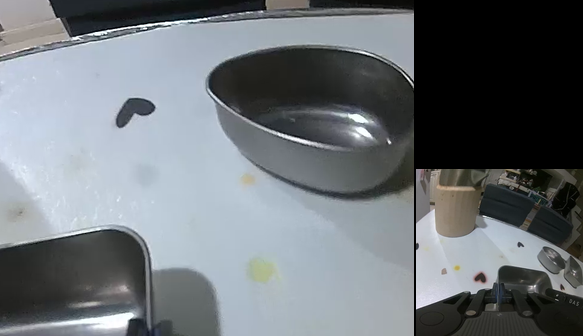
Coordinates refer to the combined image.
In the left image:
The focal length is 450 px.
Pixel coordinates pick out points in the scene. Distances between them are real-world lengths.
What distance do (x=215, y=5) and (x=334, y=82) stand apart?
52.6 cm

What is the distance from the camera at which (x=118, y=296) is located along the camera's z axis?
188 millimetres

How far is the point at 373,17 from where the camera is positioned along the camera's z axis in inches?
13.72

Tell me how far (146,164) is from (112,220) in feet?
0.146

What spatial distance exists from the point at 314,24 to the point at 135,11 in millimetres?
478

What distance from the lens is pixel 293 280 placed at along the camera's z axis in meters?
0.208

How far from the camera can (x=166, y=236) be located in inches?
9.31

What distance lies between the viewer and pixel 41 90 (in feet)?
1.155

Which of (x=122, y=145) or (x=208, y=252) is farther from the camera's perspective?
(x=122, y=145)

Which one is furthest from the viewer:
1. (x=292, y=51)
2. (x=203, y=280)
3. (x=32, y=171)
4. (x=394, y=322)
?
(x=32, y=171)

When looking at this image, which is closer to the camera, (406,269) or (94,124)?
(406,269)

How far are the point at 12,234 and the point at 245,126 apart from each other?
15.4cm

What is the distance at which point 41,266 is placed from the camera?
17.9 cm

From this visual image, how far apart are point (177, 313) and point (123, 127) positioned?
0.142 metres

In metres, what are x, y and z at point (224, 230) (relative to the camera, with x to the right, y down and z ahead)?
(0.009, 0.032, 0.233)

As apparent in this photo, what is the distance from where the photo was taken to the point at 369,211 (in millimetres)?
227

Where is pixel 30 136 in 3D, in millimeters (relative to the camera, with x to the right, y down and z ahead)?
(-129, -26, 314)

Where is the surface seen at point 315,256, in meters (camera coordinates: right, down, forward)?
(0.054, 0.043, 0.215)

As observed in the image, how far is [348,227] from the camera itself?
0.728ft

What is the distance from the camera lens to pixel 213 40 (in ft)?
1.162

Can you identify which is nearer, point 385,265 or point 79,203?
point 385,265

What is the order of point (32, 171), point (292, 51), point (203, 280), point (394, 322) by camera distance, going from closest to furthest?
1. point (394, 322)
2. point (203, 280)
3. point (292, 51)
4. point (32, 171)

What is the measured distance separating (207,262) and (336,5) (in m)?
0.616
